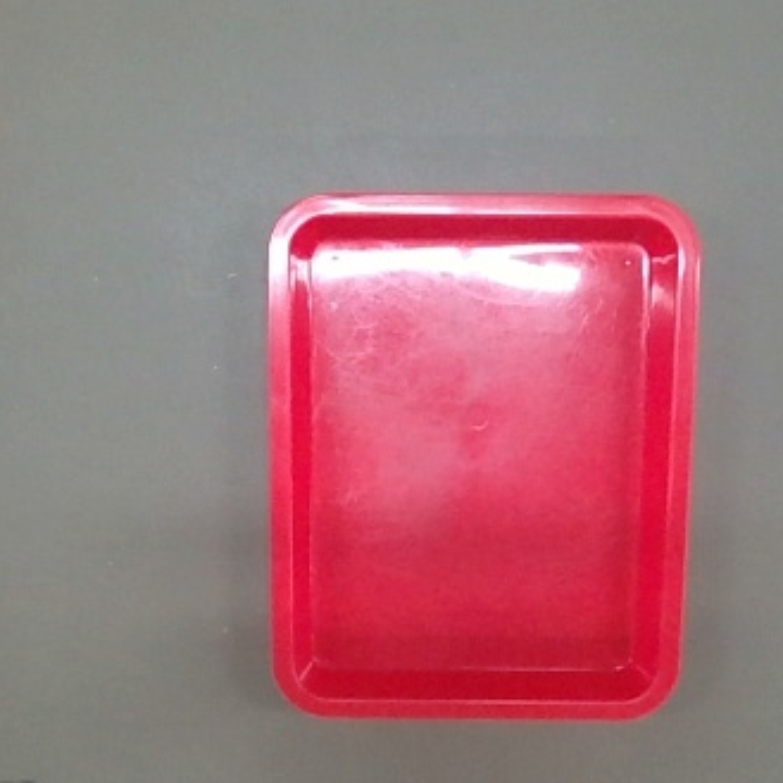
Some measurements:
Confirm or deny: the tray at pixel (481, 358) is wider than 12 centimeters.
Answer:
Yes
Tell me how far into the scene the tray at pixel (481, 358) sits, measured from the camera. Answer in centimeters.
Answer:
Approx. 59.9 centimeters
